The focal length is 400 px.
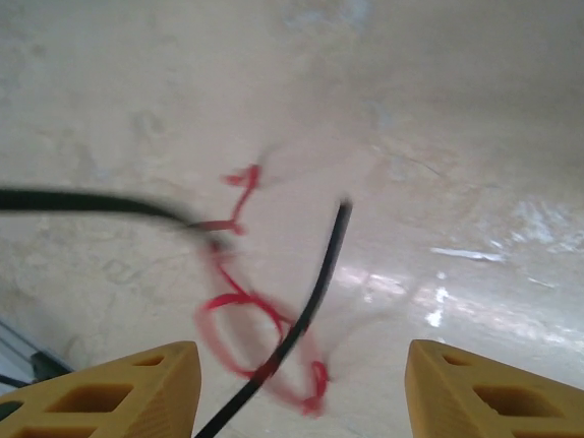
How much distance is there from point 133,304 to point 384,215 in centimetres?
22.5

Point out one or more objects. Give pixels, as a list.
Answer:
- black strand (322, 280)

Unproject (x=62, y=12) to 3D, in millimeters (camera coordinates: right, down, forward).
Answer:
(-156, -141, 272)

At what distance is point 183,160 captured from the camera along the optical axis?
9.34 inches

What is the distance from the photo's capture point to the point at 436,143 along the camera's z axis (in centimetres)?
15.1

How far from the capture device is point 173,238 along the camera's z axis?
0.856 ft

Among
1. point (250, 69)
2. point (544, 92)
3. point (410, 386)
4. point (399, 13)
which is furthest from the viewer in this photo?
point (250, 69)

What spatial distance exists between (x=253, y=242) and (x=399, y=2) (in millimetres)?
133

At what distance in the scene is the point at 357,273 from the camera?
0.19 m

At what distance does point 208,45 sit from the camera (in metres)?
0.20

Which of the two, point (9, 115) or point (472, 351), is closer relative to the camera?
point (472, 351)

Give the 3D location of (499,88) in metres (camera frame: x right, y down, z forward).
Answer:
(0.071, -0.045, 0.134)

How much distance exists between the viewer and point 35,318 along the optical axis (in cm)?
44.6

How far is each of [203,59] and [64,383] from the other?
0.18 m

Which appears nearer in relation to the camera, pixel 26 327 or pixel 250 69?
pixel 250 69

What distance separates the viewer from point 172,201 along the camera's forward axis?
25.3 cm

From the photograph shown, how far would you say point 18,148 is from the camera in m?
0.36

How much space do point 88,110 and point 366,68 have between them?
0.21 metres
